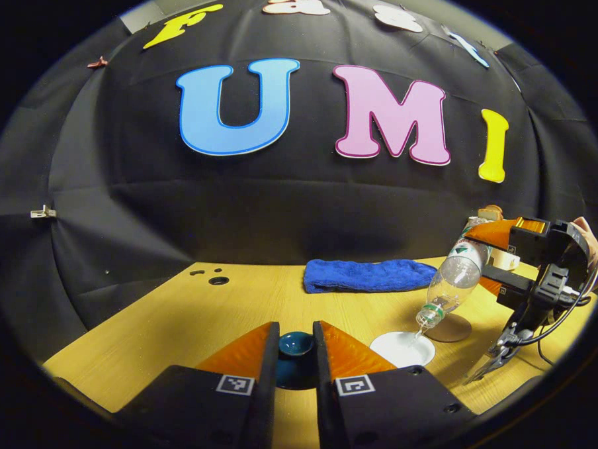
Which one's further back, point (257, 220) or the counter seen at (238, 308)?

Point (257, 220).

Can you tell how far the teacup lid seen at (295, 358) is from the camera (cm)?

~10.3 cm.

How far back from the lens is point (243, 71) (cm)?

~39.9 cm.

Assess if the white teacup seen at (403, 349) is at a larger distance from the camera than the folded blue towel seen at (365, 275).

No.

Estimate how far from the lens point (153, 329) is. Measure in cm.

~26.6 cm.

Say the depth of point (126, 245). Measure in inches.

~21.1 in.

